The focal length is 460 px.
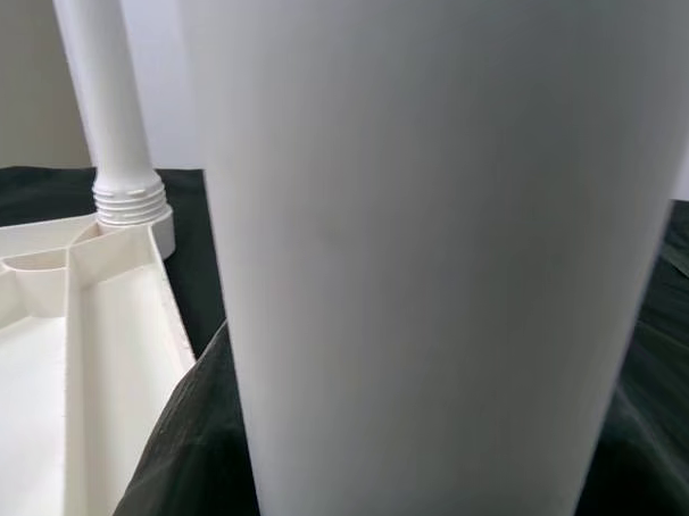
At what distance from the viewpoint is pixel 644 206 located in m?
0.051

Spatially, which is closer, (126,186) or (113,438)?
(113,438)

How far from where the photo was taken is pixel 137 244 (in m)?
0.342

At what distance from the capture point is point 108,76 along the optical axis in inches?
12.67

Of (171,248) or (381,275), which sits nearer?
(381,275)

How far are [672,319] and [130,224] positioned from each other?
36.1cm

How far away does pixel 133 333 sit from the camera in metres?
0.274

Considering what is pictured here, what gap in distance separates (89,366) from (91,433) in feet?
0.172

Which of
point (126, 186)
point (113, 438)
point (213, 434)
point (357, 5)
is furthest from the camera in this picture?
point (126, 186)

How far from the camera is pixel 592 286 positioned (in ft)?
0.165

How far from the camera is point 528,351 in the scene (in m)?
0.051

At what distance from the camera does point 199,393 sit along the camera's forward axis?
62 mm

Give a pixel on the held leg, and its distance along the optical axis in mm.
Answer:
(436,242), 45 mm

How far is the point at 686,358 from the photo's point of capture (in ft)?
0.754

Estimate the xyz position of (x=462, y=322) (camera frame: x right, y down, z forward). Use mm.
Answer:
(12, 7, 49)

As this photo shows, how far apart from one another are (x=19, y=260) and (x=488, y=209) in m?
0.351

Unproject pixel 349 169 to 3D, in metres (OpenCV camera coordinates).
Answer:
(0.000, -0.008, 0.043)
